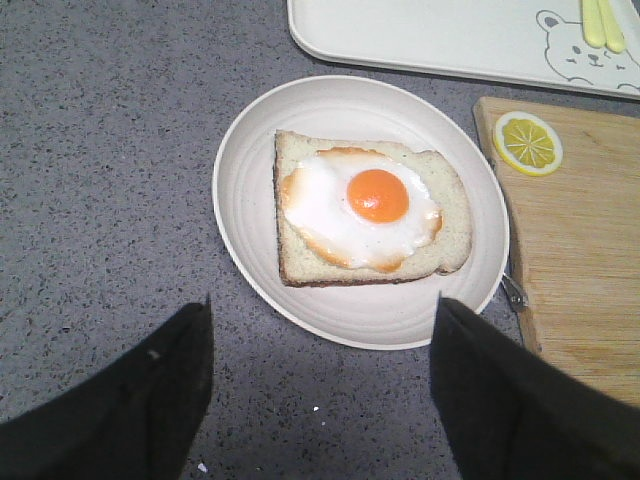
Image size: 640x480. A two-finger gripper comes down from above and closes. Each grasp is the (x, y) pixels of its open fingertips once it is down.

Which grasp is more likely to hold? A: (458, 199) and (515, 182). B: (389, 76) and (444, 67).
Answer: A

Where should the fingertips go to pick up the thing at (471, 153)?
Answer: [[467, 189], [506, 188]]

